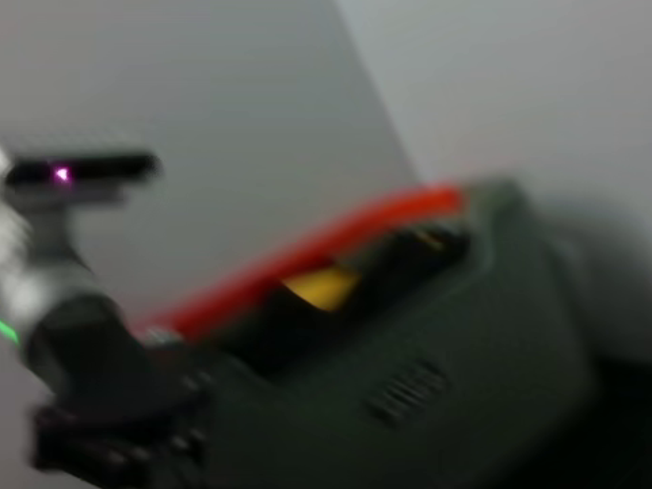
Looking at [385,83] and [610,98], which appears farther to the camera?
[385,83]

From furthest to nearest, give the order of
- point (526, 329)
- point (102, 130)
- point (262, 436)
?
point (102, 130) → point (526, 329) → point (262, 436)

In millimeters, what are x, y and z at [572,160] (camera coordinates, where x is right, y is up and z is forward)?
(188, 64, 632)

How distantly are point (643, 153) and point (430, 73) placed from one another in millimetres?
218

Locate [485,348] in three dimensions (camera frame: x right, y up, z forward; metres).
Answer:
(0.113, -0.074, 0.589)

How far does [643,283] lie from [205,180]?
390 mm

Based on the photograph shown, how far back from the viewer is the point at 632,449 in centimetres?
58.6

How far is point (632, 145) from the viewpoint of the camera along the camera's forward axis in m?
0.582

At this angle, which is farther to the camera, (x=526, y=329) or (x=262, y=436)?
(x=526, y=329)

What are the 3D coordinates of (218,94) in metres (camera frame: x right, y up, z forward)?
(-0.102, 0.144, 0.776)

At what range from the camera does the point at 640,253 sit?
62.1 centimetres

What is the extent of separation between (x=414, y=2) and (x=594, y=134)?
0.211m

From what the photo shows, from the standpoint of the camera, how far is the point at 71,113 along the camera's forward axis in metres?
0.727

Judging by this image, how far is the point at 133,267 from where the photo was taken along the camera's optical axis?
746 millimetres

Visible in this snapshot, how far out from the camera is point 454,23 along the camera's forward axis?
68.3 cm

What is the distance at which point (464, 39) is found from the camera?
0.679m

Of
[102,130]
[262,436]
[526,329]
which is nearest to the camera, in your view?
[262,436]

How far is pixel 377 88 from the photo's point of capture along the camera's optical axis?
824 millimetres

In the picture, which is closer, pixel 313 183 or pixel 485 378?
pixel 485 378

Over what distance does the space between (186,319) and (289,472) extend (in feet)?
0.667

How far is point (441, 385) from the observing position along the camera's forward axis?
572mm

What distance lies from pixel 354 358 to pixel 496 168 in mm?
256

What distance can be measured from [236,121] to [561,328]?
35.6 cm
